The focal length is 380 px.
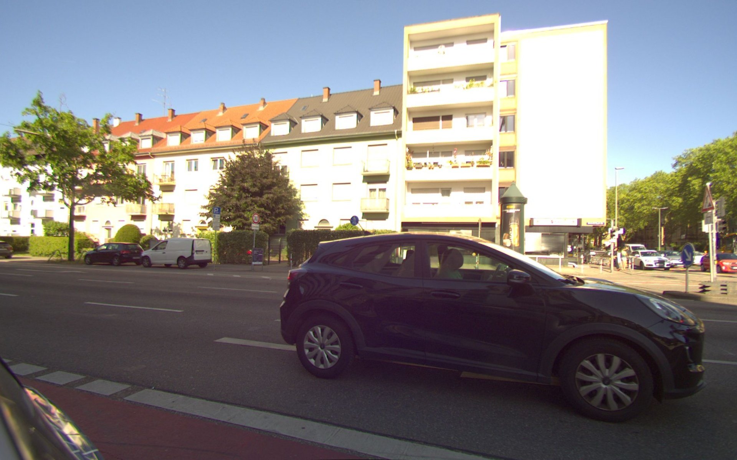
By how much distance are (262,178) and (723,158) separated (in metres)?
73.1

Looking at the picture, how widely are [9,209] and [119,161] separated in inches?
1437

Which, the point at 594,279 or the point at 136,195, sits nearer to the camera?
the point at 594,279

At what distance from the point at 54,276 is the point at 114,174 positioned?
42.1 ft

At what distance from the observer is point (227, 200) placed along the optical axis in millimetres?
29338

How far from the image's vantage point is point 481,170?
2786 centimetres

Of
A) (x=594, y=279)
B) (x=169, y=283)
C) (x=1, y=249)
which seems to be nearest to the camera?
(x=594, y=279)

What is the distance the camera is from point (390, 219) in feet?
99.9

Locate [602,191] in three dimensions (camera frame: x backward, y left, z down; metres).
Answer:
(-28.31, -17.68, -2.65)

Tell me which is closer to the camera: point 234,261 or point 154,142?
point 234,261

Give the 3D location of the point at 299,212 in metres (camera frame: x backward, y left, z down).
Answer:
(-33.47, 5.55, -1.38)

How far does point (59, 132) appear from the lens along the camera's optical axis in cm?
2512

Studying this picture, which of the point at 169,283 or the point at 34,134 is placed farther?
the point at 34,134

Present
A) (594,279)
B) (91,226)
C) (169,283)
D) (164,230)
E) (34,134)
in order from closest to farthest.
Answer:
(594,279)
(169,283)
(34,134)
(164,230)
(91,226)

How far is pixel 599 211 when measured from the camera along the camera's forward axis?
92.7 feet

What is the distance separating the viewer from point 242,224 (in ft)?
95.9

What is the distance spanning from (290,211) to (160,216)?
51.0ft

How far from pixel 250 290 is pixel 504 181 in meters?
24.3

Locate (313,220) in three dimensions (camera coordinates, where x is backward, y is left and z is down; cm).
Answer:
(-3295, 423, -67)

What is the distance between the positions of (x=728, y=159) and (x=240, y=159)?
7453 cm

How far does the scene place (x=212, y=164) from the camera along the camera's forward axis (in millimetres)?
37757

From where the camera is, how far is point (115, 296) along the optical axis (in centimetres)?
1039

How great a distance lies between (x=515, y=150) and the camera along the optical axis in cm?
3014
